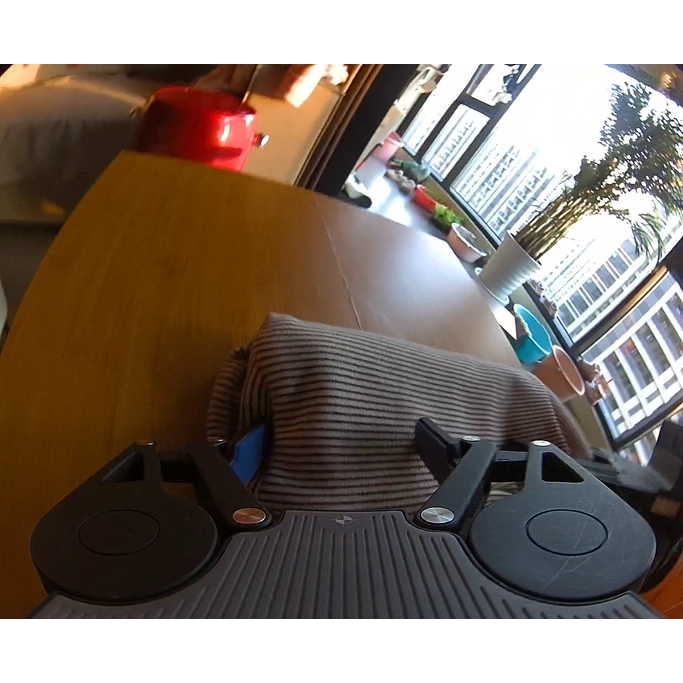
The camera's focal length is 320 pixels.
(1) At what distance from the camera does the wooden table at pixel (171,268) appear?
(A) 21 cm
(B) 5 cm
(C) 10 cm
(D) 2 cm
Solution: (A) 21 cm
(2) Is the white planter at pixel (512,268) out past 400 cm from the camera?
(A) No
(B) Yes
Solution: (A) No
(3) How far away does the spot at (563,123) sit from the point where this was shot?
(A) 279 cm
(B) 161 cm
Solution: (B) 161 cm
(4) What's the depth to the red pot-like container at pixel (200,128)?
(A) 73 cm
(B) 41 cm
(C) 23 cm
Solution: (B) 41 cm
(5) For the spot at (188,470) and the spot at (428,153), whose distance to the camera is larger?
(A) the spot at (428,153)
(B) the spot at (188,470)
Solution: (A) the spot at (428,153)
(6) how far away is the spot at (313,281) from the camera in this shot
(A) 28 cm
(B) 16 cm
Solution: (A) 28 cm
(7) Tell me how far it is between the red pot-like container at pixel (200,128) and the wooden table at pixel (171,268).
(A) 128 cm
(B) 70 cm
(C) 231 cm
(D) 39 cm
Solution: (D) 39 cm
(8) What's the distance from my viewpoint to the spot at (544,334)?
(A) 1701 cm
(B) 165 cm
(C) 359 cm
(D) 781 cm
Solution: (B) 165 cm
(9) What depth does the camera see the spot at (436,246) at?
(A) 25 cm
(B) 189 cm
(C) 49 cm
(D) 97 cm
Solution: (C) 49 cm
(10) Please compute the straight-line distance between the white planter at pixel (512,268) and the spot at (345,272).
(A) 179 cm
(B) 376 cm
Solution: (A) 179 cm
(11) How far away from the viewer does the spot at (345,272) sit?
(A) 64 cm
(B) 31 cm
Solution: (B) 31 cm
